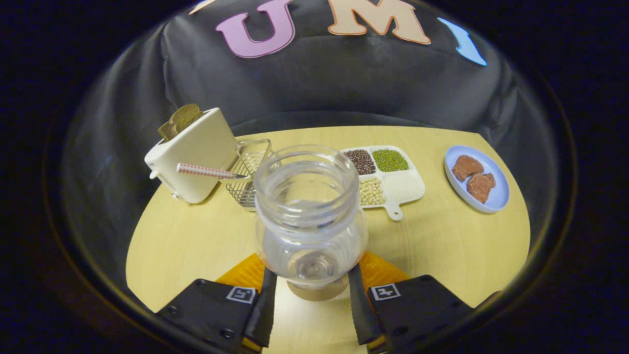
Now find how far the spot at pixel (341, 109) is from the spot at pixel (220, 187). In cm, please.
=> It comes to 48.6 cm.
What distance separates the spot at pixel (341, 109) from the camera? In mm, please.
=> 556 mm.
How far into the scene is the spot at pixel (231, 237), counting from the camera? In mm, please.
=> 243 mm or so.
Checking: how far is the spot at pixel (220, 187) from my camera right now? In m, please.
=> The depth is 0.335 m.
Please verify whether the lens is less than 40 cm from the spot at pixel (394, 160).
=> Yes
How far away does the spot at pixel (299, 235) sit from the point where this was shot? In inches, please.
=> Roughly 3.2 in from the viewpoint.
